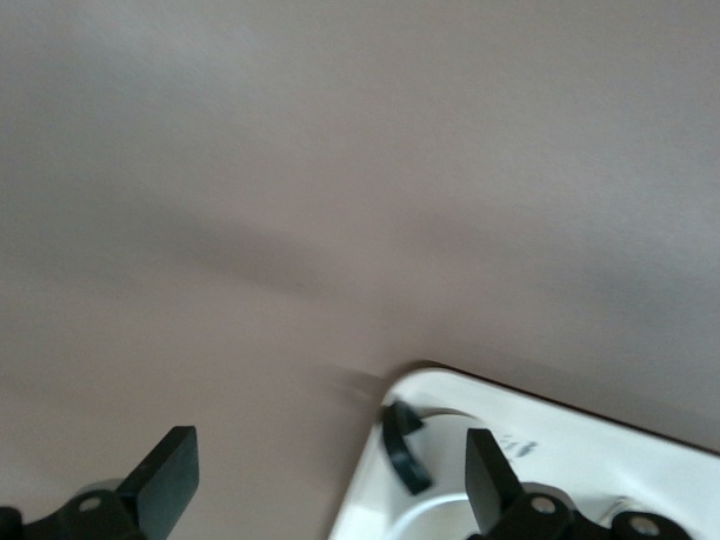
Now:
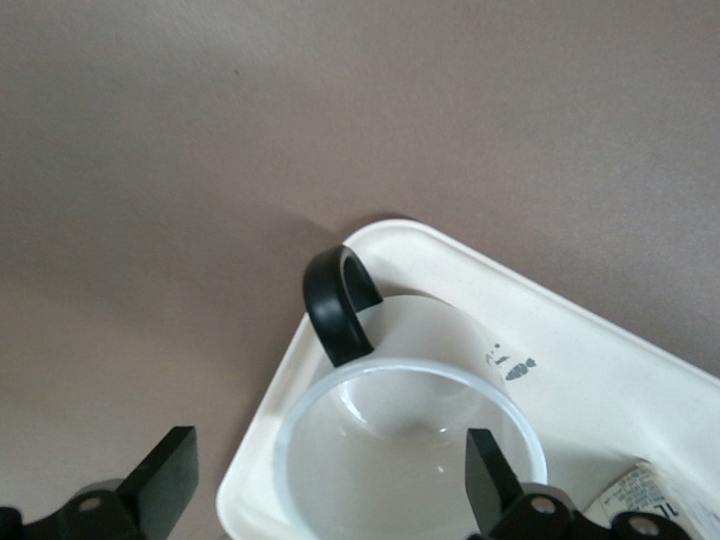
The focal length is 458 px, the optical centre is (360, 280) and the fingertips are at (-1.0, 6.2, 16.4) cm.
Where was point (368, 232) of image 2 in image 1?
[408, 378]
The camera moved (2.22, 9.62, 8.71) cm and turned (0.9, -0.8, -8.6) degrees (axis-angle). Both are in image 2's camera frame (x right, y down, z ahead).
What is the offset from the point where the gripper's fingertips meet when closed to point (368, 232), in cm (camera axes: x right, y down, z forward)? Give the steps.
In image 1: (408, 378)
Lens distortion: small
Without the rotation = (408, 378) rotated by (-0.9, 0.8, 8.6) degrees = (399, 392)
Disparity in y = 392 - 232 = 160 px
Pixels from centre = 392 - 280 = 112 px
Depth = (focal length × move down - pixels from centre × move ahead) / disparity = (458 × 9.62 - 112 × 8.71) / 160 = (4405.96 - 975.52) / 160 = 3430.44 / 160 = 21.4 cm
Right of the camera = (x - centre x) × depth / focal length = (368 - 360) × 21.4 / 458 = 0.4 cm
Down from the camera = (y - centre y) × depth / focal length = (232 - 280) × 21.4 / 458 = -2.2 cm
From the fingertips = (right, down, depth) - fingertips = (0.4, -2.2, 21.4) - (-1.0, 6.2, 16.4) = (1.4, -8.4, 5.0) cm
Is that point where the fingertips would close? no
